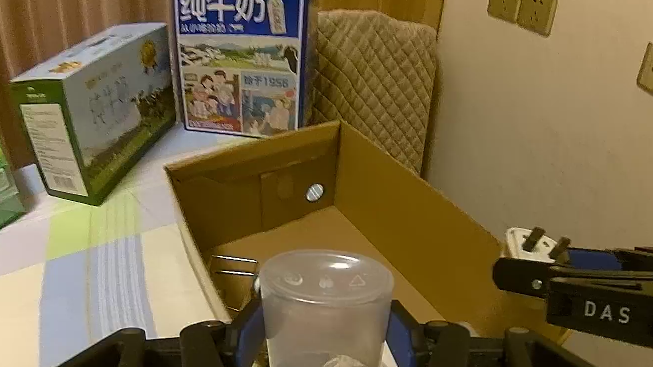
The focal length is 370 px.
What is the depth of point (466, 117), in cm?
88.1
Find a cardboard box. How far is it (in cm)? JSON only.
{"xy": [94, 106], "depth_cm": 42.4}
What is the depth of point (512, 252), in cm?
20.2
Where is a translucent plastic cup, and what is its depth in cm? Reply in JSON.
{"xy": [326, 303], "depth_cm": 11.9}
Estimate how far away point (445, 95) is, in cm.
91.7
